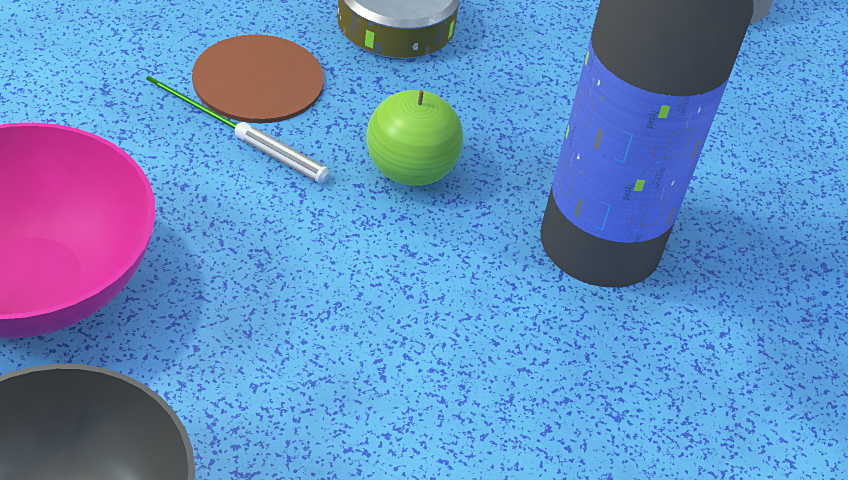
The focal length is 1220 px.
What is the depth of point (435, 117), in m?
0.736
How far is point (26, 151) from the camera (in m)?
0.701
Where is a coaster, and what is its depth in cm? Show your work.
Position in the image: (257, 78)
Opposite edges: (192, 78), (323, 78)
Size in pixels = 323 − 192 = 131 px
True size ≈ 8.7 cm
Distance = focal length × true size ÷ size in pixels = 1220 × 8.7 ÷ 131 = 81.0 cm
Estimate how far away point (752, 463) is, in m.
0.656
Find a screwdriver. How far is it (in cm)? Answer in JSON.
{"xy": [261, 141], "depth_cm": 76.9}
